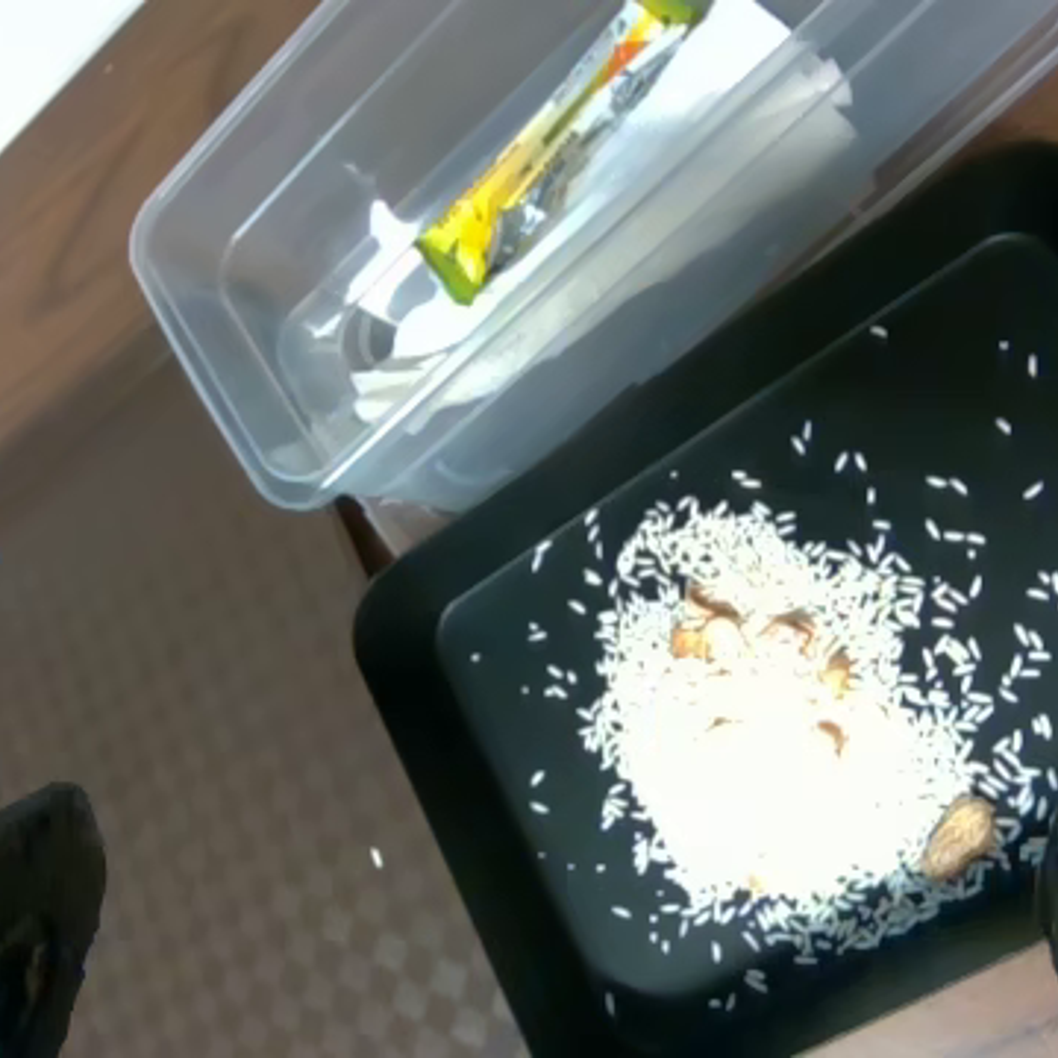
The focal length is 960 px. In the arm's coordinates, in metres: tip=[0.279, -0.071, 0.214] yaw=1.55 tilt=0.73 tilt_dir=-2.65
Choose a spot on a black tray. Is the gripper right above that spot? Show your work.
Black tray: pixel (1021, 263)
Going straight down, the gripper lands at: (849, 765)
Error right in the picture ≈ 0.061 m
Error up in the picture ≈ 0.156 m
Picture right, in the arm's axes = (cos(yaw), sin(yaw)) = (cos(1.55), sin(1.55)) = (0.021, 1.000)
Picture up, in the arm's axes = (-sin(yaw), cos(yaw)) = (-1.000, 0.021)
Move = error right · picture right + error up · picture up = 0.061 · (0.021, 1.000) + 0.156 · (-1.000, 0.021) = (-0.155, 0.064) m
Target = tip + move = (0.279, -0.071) + (-0.155, 0.064) = (0.124, -0.007) m
Length of the move = √((-0.155)² + 0.064²) = 0.168 m
Lined up (within 0.02 m)? 0.168 ≥ 0.02, so no
